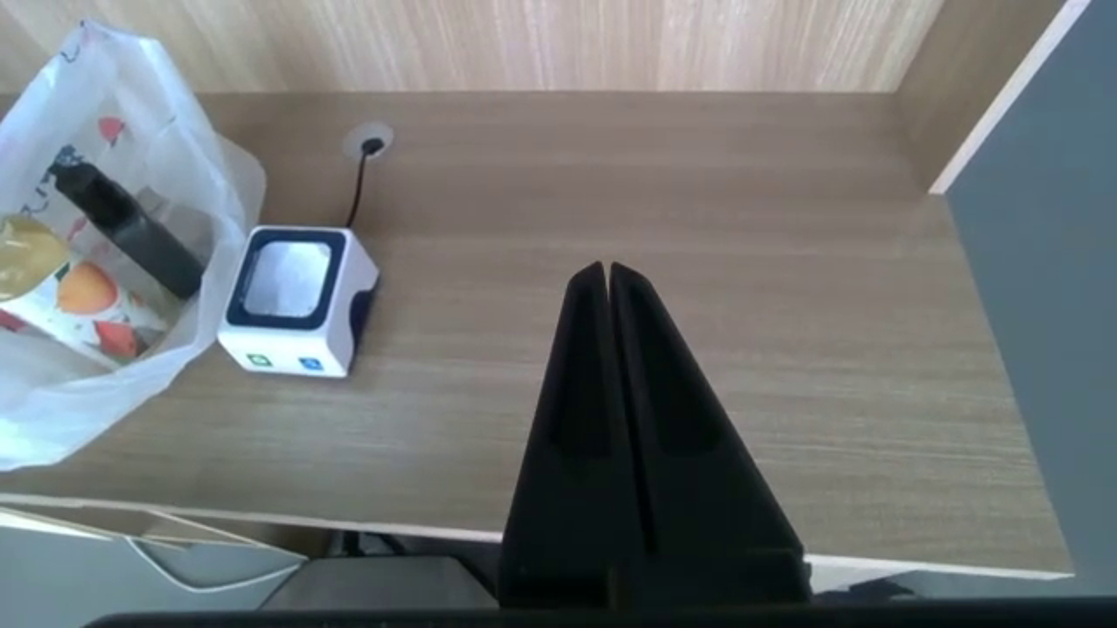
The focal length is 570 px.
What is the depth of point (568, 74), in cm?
61.9
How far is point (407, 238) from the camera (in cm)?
55.0
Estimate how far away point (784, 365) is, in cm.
45.6
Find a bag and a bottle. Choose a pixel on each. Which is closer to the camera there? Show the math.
Bag: pixel (107, 112), depth ≈ 49.7 cm
Bottle: pixel (60, 293), depth ≈ 40.9 cm
Depths: 40.9 < 49.7
Answer: bottle
